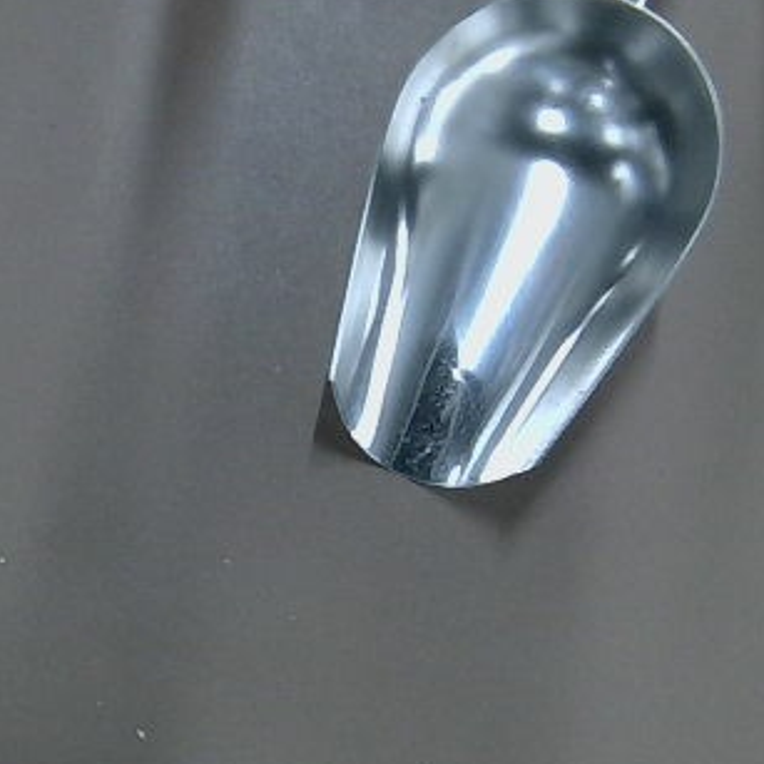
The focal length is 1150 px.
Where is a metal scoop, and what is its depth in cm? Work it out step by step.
Location: (528, 240)
Edge pixels: (384, 139), (682, 258)
Span in pixels = sqrt((682 - 384)^2 + (258 - 139)^2) = 321 px
True span: about 9.4 cm
Depth = focal length * true span / span in pixels = 1150 * 9.4 / 321 = 33.7 cm
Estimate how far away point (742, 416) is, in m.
0.36
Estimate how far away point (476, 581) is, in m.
0.35
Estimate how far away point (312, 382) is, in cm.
36.5
